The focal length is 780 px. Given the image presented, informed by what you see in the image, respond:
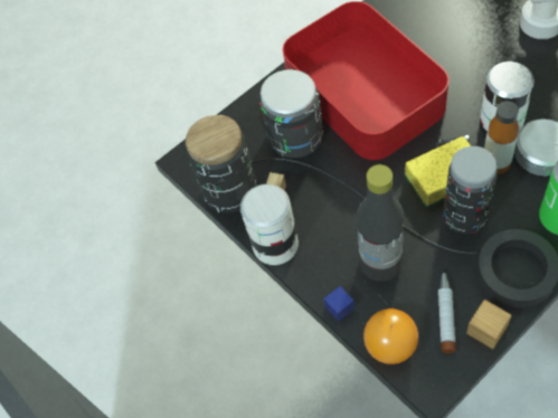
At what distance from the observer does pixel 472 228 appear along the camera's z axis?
1094 mm

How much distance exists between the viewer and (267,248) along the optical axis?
107.8 cm

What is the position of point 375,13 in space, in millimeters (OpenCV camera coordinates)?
(158, -321, 1266)

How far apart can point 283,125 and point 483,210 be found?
1.025 feet

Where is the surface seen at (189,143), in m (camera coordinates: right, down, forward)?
(-0.123, -0.090, 1.073)

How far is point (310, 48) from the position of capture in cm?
130.6

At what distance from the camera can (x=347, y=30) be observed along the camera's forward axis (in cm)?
133.1

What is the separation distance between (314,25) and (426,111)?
24.6 centimetres

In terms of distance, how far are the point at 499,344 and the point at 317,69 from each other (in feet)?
1.789

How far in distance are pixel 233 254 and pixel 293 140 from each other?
0.828 meters

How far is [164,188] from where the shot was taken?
6.823 ft

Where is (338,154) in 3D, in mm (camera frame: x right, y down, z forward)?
(92, -85, 1209)

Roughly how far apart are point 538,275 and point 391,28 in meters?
0.460

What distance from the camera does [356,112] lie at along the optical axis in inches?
48.93

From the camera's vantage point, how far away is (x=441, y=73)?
119.5 centimetres

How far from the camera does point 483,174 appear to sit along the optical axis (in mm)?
997

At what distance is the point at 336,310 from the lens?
1049 millimetres

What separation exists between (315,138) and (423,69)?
215mm
